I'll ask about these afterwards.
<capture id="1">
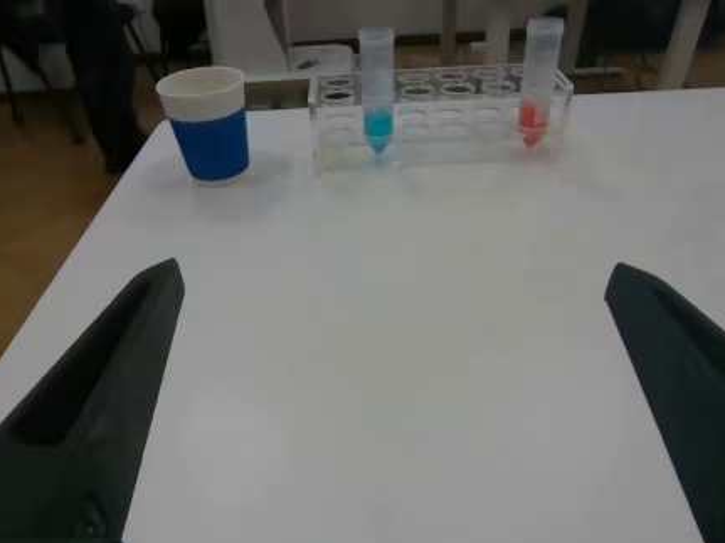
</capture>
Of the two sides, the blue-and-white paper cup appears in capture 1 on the left.
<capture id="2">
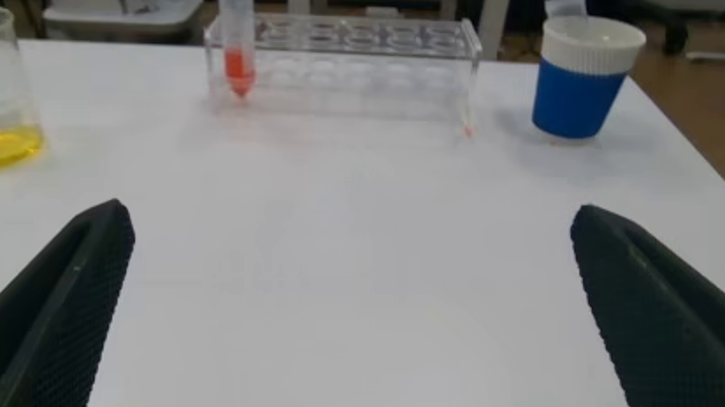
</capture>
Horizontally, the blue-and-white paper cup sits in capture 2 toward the right.
